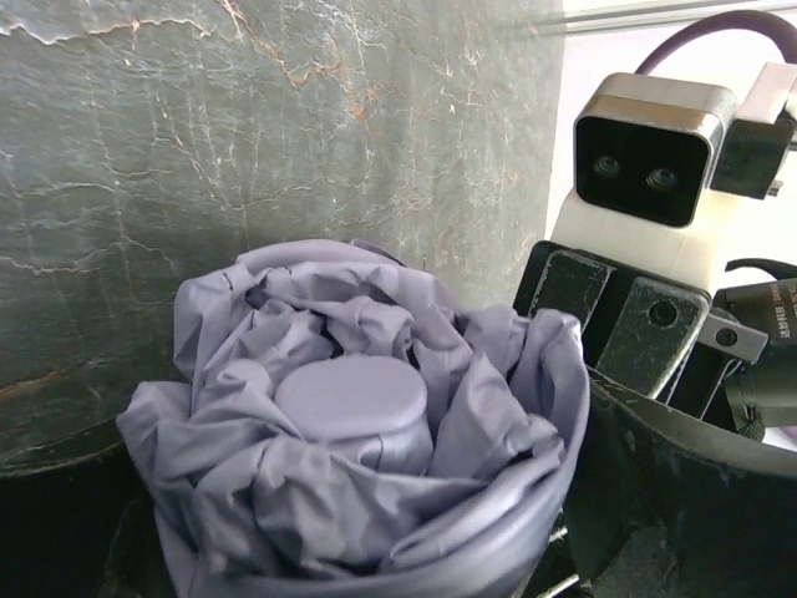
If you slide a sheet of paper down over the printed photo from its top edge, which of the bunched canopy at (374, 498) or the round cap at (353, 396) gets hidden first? the round cap
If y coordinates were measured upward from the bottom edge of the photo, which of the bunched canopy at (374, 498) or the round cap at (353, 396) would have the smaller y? the bunched canopy
